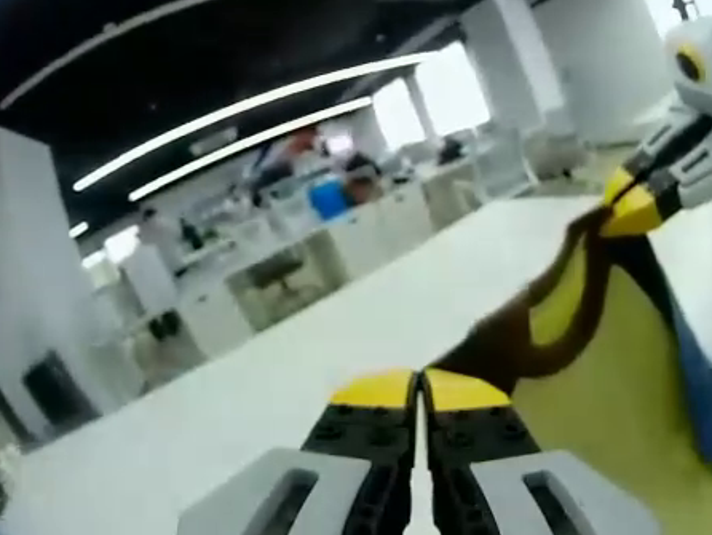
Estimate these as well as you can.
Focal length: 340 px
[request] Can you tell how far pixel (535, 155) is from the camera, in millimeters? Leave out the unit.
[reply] 2988
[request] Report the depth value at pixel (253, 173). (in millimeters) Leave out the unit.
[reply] 5594
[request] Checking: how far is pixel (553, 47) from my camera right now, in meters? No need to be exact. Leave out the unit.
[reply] 3.49
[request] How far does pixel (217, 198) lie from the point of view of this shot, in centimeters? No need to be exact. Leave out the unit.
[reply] 580
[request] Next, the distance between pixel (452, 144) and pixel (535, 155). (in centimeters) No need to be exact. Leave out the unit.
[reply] 99
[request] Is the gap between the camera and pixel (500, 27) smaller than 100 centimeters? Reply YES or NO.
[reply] NO.
